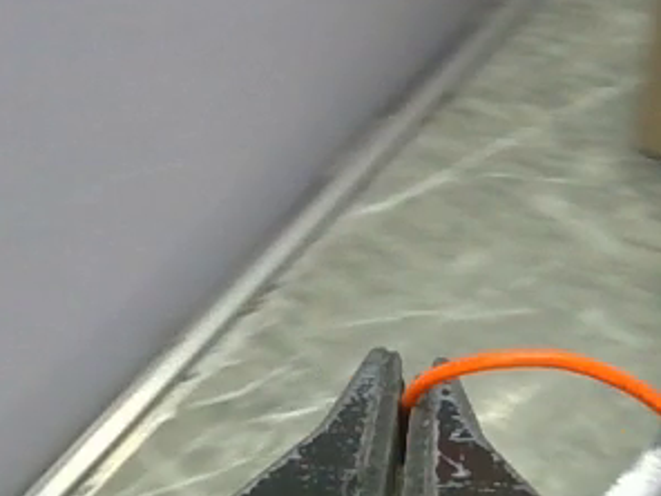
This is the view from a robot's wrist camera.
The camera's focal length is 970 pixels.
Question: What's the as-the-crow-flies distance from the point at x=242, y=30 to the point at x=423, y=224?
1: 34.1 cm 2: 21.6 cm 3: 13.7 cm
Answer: 3

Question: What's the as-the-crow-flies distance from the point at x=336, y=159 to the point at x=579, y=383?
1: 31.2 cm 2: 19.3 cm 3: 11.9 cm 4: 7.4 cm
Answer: 2

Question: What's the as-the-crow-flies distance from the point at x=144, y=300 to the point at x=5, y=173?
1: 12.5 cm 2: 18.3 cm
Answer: 1

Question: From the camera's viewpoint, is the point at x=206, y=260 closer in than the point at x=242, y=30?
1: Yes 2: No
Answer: 2

